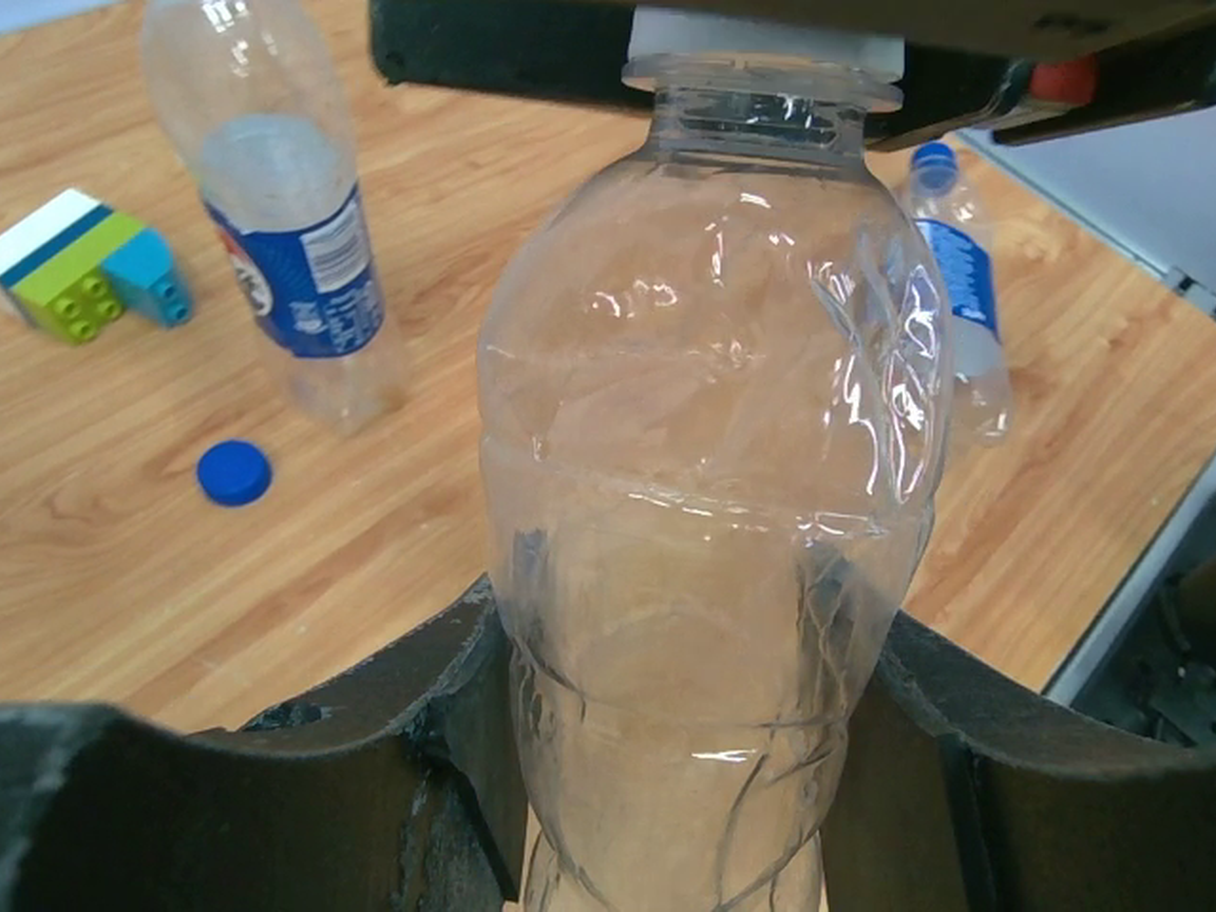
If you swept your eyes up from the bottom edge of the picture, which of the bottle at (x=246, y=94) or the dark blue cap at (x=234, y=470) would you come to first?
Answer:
The dark blue cap.
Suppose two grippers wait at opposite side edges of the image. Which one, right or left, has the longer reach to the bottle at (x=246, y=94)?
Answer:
Right.
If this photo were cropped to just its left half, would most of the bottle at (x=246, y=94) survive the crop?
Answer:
Yes.
